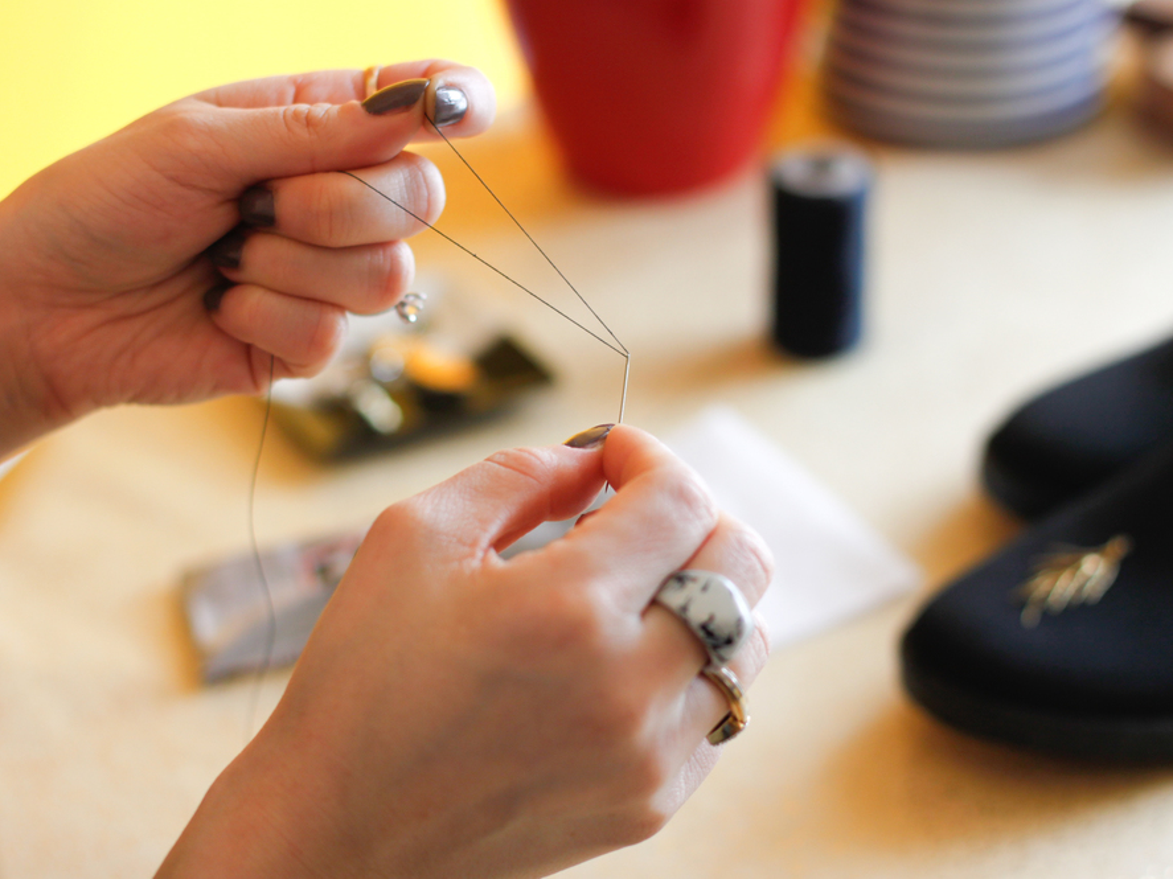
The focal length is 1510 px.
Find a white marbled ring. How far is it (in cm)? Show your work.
Position in the image: (709, 611)
Endpoints: (673, 573), (742, 645)
Apparent span = sqrt((742 - 673)^2 + (645 - 573)^2) = 100 px
Real span ≈ 2.0 cm
Depth = focal length * real span / apparent span = 1510 * 2.0 / 100 = 30.2 cm
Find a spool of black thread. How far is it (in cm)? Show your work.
Position in the image: (817, 249)
Endpoints: (815, 357), (823, 151)
Apparent span = sqrt((823 - 815)^2 + (357 - 151)^2) = 206 px
Real span ≈ 7.6 cm
Depth = focal length * real span / apparent span = 1510 * 7.6 / 206 = 55.7 cm
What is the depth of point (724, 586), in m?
0.309
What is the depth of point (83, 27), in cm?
52.1
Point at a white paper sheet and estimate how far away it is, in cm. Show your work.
Position in the image: (794, 529)
Endpoints: (696, 418), (865, 611)
Apparent span = sqrt((865 - 696)^2 + (611 - 418)^2) = 257 px
Real span ≈ 8.3 cm
Depth = focal length * real span / apparent span = 1510 * 8.3 / 257 = 48.8 cm
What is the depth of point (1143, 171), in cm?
68.7
